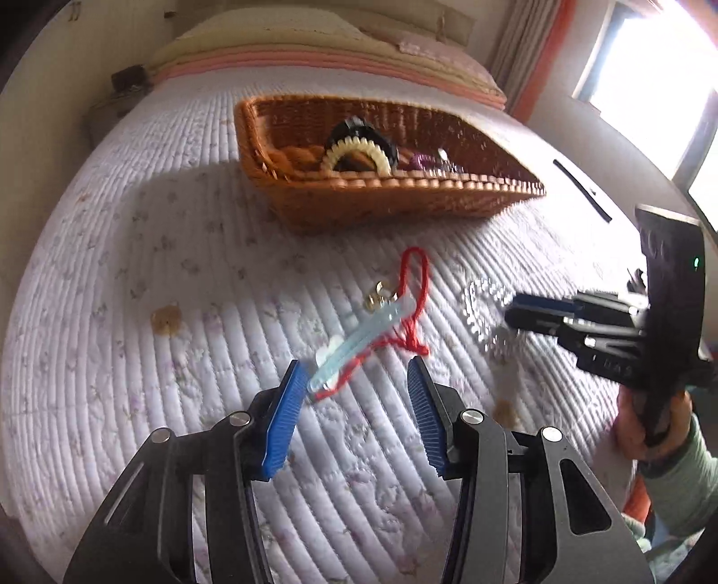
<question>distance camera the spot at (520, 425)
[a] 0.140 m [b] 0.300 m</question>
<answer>[a] 0.140 m</answer>
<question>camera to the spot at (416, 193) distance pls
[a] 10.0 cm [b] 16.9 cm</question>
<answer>[b] 16.9 cm</answer>
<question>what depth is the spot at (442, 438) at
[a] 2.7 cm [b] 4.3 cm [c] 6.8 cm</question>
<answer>[c] 6.8 cm</answer>
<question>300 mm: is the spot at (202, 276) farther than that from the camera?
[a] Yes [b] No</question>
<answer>[b] No</answer>
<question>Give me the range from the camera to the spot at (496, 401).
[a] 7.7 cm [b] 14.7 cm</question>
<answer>[b] 14.7 cm</answer>
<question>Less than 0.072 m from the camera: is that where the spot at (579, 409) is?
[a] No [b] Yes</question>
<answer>[a] No</answer>
